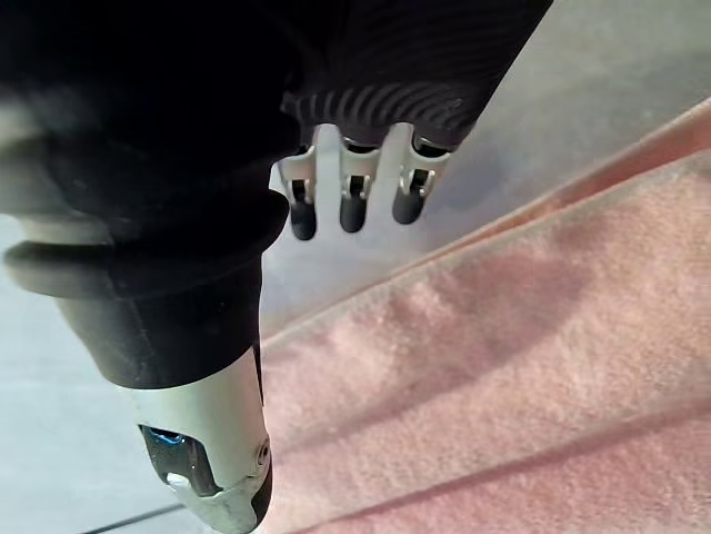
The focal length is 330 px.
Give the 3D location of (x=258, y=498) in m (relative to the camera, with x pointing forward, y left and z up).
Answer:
(0.112, 0.029, -0.073)

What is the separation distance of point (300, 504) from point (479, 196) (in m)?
0.266

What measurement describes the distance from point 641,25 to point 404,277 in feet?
0.739

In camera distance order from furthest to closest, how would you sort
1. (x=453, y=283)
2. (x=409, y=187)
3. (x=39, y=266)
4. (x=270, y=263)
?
(x=270, y=263) > (x=453, y=283) > (x=409, y=187) > (x=39, y=266)

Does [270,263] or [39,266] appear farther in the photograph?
[270,263]

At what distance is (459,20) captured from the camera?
0.067m

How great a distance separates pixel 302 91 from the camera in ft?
0.202

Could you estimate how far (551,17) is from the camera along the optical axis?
0.221 meters

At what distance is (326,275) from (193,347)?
20.5 centimetres

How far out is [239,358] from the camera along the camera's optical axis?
82 mm

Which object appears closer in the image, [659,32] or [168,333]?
[168,333]

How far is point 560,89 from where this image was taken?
9.01 inches

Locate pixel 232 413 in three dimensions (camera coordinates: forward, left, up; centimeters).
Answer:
(8.8, 3.0, -3.5)

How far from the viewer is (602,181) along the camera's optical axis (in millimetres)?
225

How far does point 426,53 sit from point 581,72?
0.741 ft

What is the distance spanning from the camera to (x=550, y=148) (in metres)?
0.235

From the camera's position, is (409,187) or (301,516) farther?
(301,516)

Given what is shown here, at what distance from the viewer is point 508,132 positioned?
237 mm

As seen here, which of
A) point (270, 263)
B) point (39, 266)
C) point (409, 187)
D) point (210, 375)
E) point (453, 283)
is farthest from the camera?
point (270, 263)

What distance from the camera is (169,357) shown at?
69 mm

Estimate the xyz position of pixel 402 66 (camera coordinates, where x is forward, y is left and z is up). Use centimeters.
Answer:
(7.5, -1.2, 4.7)

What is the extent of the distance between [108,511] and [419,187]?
0.454 m

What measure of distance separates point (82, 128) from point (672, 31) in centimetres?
33.4
